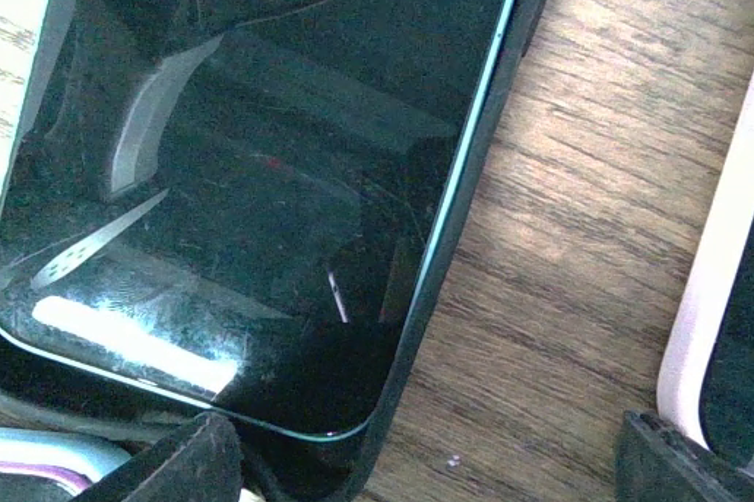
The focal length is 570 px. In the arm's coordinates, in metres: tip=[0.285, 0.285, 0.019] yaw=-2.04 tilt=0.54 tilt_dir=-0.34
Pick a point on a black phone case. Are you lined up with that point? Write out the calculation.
Black phone case: pixel (309, 480)
Where the gripper would land: (429, 441)
Error right in the image: about -0.021 m
Error up in the image: about -0.006 m
Image right, in the arm's axes = (cos(yaw), sin(yaw)) = (cos(-2.04), sin(-2.04)) = (-0.452, -0.892)
Image up, in the arm's axes = (-sin(yaw), cos(yaw)) = (0.892, -0.452)
Move = error right * image right + error up * image up = -0.021 * (-0.452, -0.892) + (-0.006) * (0.892, -0.452) = (0.004, 0.021) m
New position = tip + move = (0.285, 0.285) + (0.004, 0.021) = (0.289, 0.306) m
Distance to move = sqrt(0.004^2 + 0.021^2) = 0.021 m
Lined up (within 0.02 m)? 0.021 >= 0.02, so no
